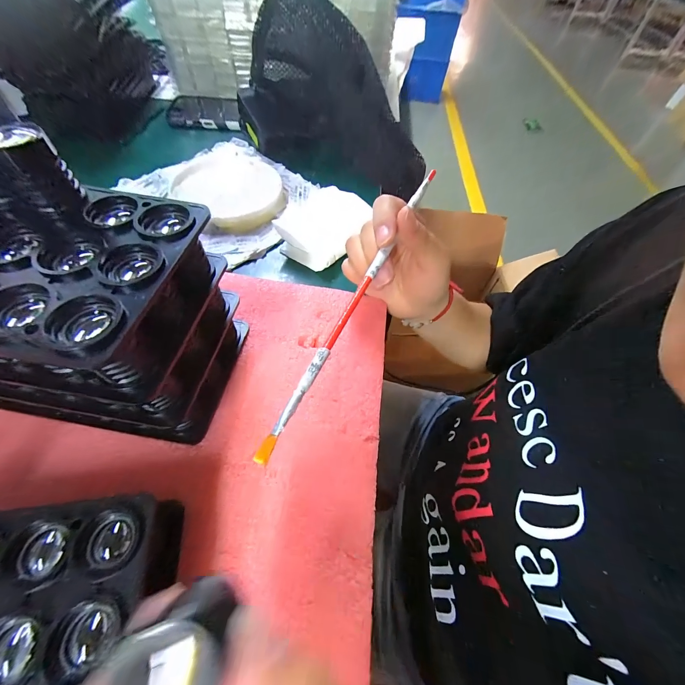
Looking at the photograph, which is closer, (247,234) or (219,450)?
(219,450)

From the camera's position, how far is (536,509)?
0.20 metres

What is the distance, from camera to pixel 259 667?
72 millimetres

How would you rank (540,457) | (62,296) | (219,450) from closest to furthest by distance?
(62,296)
(219,450)
(540,457)

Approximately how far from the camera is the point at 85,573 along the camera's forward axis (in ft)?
0.41

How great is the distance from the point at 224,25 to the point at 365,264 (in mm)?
452

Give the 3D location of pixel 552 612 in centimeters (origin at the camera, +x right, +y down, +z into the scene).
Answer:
(11.7, 15.0, 16.7)

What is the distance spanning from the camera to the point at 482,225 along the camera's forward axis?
94.5 cm

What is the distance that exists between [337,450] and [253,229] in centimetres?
24.5

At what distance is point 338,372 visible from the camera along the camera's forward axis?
22.7 cm

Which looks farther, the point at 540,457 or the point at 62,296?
the point at 540,457

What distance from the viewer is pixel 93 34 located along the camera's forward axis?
1.299 ft

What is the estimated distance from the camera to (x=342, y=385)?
0.22 metres

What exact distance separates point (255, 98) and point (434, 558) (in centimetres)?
56.4

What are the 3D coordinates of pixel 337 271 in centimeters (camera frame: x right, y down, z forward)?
(-0.5, -7.0, 29.5)

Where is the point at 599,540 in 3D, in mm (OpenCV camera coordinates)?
(144, 111, 169)

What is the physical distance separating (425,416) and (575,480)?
30.6 centimetres

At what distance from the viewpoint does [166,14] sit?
0.40 meters

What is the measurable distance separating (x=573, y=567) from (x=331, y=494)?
0.456 ft

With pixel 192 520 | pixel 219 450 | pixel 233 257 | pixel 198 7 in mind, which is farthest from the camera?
pixel 198 7

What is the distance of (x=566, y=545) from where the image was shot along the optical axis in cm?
17.4

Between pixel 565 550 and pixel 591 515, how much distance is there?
0.088 feet

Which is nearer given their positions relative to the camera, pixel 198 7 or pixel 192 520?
pixel 192 520
